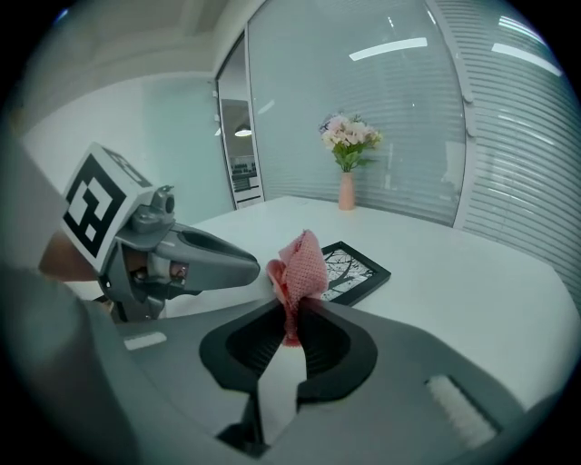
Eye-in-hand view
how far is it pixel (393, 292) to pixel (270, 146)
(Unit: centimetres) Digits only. 89.6
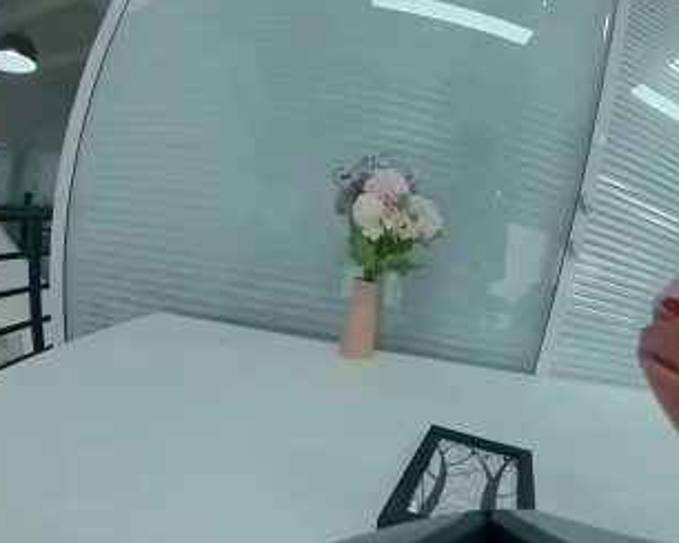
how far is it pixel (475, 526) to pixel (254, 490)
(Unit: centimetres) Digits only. 20.0
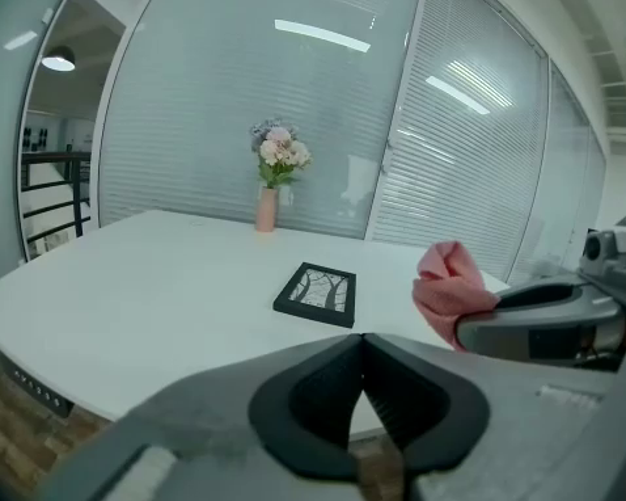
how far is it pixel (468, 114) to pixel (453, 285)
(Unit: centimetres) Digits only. 91.5
